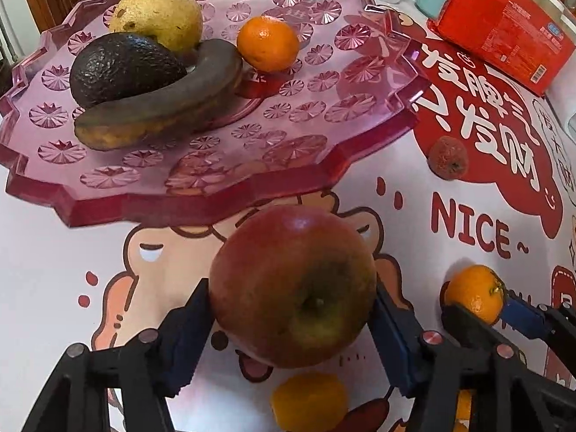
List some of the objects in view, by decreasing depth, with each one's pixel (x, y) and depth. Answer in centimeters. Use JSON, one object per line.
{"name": "small orange tangerine", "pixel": [269, 44], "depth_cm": 15.4}
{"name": "brown banana", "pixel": [181, 108], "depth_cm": 12.9}
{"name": "dark avocado", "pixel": [114, 66], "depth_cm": 11.0}

